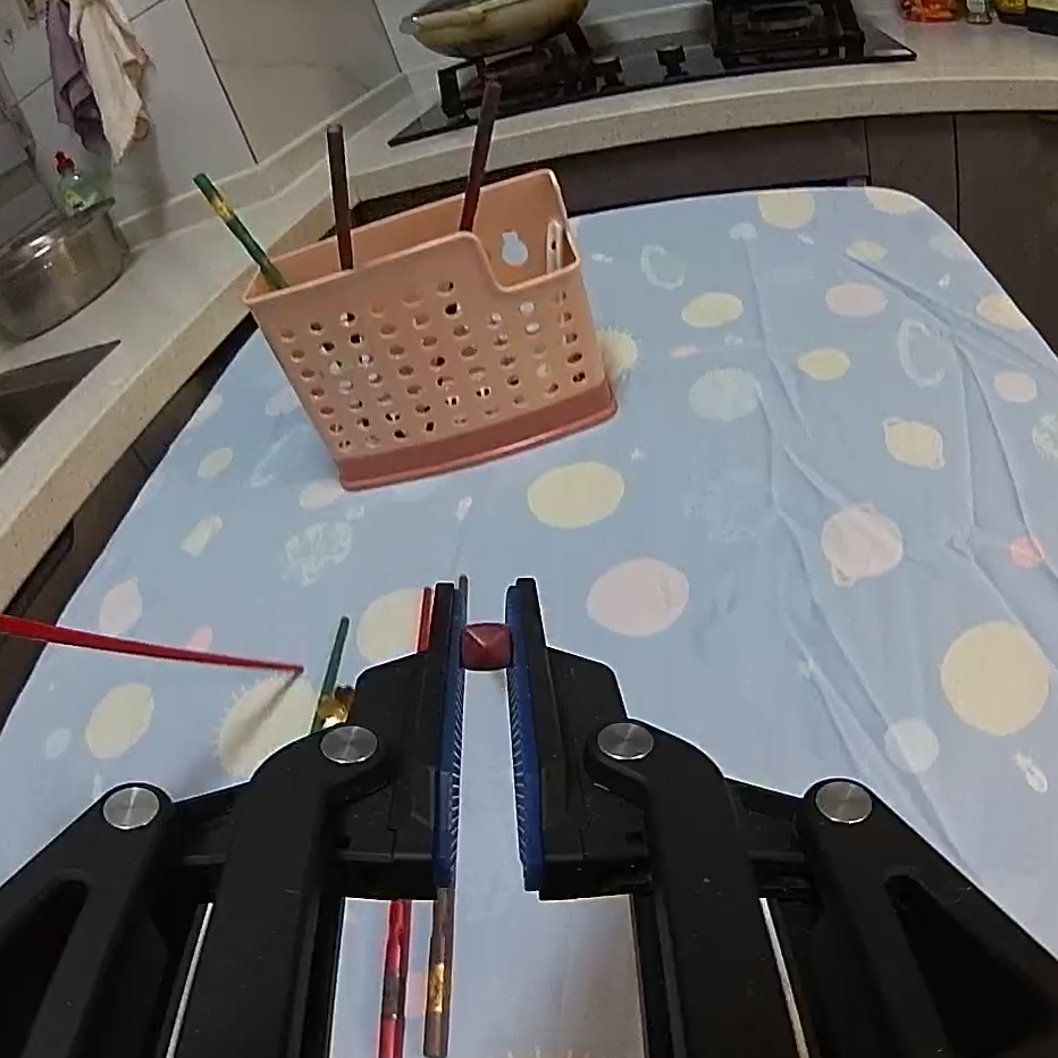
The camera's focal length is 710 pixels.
Check whether the pink perforated holder measures more than 40 centimeters from side to side. (yes/no) no
Which is further into the scene, the green chopstick at (269, 271) or the dark maroon chopstick at (478, 169)? the green chopstick
which is deeper the metal bowl at (61, 261) or the pink perforated holder the metal bowl
How far does the metal bowl at (61, 261) sit from the dark maroon chopstick at (478, 169)? (Unit: centimeters) No need to be exact. 79 centimeters
